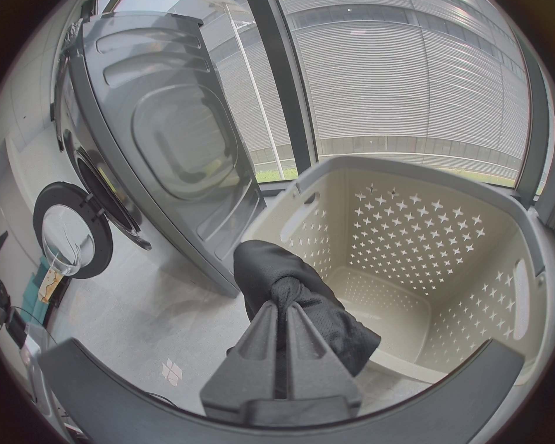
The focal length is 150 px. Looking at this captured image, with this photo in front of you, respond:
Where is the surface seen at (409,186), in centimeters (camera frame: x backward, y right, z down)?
(-20.2, 22.2, -5.9)

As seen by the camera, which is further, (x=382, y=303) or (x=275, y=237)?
(x=382, y=303)

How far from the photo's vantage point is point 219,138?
369mm

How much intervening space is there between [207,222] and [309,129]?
0.525m

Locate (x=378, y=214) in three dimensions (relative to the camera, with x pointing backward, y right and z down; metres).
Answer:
(-0.270, 0.201, -0.015)

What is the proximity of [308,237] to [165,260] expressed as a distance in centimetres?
47.0

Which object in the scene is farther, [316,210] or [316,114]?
[316,114]

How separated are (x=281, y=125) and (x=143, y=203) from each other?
0.642m

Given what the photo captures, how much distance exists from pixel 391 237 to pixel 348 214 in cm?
10.9

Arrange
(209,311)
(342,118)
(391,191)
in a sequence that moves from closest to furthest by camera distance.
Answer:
(391,191) < (209,311) < (342,118)

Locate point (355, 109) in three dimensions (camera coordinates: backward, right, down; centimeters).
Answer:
(-49.8, 32.3, -46.8)

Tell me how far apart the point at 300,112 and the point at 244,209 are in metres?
0.402

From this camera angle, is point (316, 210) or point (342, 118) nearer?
point (316, 210)

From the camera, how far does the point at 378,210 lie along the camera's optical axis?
264 millimetres

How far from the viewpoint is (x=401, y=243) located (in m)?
0.270

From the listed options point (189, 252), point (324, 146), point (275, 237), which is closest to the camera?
point (275, 237)

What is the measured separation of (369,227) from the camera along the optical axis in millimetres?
301

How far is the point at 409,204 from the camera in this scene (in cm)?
21.7

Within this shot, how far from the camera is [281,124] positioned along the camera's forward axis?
63.1 cm

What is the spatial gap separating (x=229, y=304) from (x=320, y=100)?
0.861 meters

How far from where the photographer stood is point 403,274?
30.4 centimetres

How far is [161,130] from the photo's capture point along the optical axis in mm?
219

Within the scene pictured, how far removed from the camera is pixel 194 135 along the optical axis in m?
0.295
